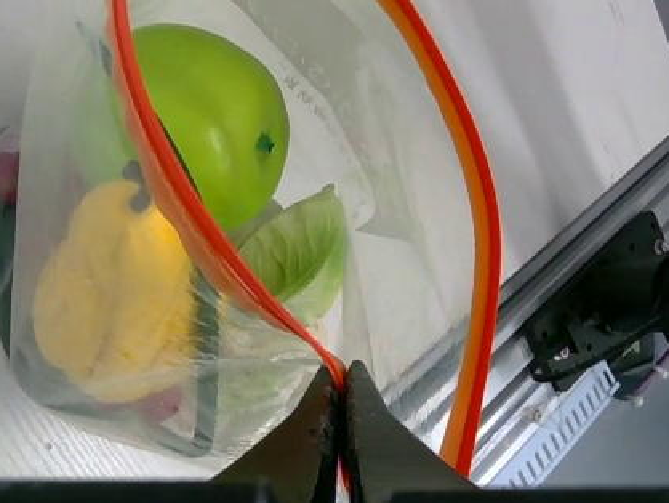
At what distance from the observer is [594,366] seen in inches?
20.68

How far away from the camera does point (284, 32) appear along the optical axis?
14.90 inches

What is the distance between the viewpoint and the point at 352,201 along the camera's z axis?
0.413 meters

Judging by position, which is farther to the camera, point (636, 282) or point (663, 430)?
point (663, 430)

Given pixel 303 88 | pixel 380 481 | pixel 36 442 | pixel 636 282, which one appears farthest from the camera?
pixel 636 282

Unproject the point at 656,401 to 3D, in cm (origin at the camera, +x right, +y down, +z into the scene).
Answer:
(30.5, 14.1, 57.2)

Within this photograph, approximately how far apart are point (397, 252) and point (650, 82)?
1.152 ft

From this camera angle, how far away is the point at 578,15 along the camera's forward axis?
553mm

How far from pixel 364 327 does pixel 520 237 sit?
16.4 cm

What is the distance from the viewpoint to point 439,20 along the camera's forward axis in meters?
0.469

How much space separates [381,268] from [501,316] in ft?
0.389

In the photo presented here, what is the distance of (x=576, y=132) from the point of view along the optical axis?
54.2cm

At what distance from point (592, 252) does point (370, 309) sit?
0.237 m

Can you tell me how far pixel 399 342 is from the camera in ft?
1.403

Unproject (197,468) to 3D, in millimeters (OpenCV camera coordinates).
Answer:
(-78, 123, 347)

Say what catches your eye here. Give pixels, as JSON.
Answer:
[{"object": "green apple", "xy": [207, 111]}, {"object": "red-orange zipper", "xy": [175, 201]}]

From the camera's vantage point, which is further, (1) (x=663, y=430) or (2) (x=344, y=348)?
(1) (x=663, y=430)

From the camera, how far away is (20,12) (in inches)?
12.80
